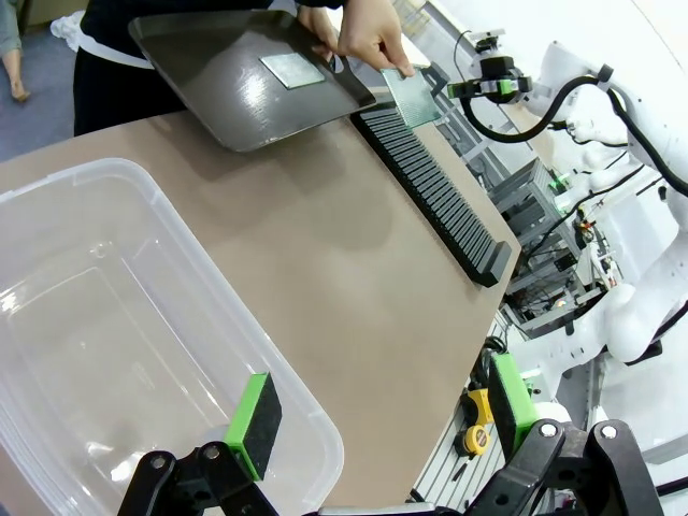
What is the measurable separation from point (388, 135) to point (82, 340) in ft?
2.35

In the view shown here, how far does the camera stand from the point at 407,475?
46.5 centimetres

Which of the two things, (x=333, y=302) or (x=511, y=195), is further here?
(x=511, y=195)

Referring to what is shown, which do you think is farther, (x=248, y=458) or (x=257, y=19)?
(x=257, y=19)

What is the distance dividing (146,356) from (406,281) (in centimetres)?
44.5

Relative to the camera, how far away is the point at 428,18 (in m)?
2.88

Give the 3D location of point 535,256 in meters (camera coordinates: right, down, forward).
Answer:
(1.605, -0.062, 2.991)

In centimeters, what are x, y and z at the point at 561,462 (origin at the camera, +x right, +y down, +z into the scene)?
(6.0, 5.4, 8.5)

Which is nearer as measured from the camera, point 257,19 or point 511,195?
point 257,19

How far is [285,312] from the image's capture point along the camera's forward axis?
464mm

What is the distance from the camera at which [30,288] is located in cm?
27.8

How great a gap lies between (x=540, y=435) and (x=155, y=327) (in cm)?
35.5

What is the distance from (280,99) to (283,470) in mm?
509

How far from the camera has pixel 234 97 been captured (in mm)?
501

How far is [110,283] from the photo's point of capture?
1.108 ft

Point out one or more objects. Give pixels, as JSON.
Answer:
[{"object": "clear box", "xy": [108, 312]}]

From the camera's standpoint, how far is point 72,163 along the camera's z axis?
35.3 centimetres

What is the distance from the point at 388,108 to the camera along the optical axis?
0.90 m
